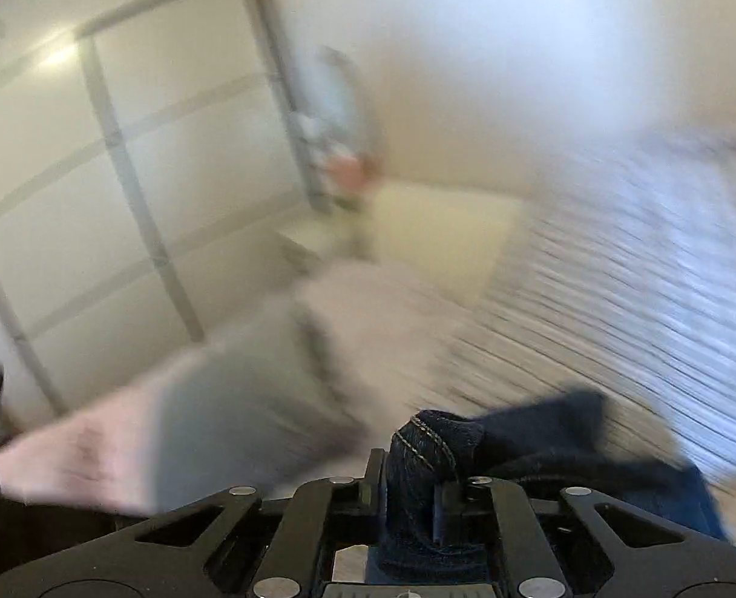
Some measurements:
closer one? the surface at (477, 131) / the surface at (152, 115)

The surface at (477, 131) is nearer.

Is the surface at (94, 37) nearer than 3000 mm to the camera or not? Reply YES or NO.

YES

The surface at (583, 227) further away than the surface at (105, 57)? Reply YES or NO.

NO

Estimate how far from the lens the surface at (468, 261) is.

Roughly 954 mm from the viewpoint.

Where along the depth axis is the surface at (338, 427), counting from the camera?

That's 700 mm.

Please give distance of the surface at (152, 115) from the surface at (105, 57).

It comes to 372 mm.

